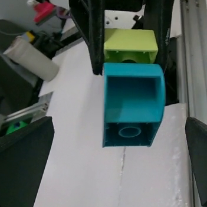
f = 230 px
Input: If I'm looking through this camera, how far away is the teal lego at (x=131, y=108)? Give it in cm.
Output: 12.1
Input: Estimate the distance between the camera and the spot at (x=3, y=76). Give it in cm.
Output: 176.1
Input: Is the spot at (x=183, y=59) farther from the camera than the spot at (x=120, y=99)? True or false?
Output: true
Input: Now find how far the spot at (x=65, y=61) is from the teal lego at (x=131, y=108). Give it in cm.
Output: 85.7
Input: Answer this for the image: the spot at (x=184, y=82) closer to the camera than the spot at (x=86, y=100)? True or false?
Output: true
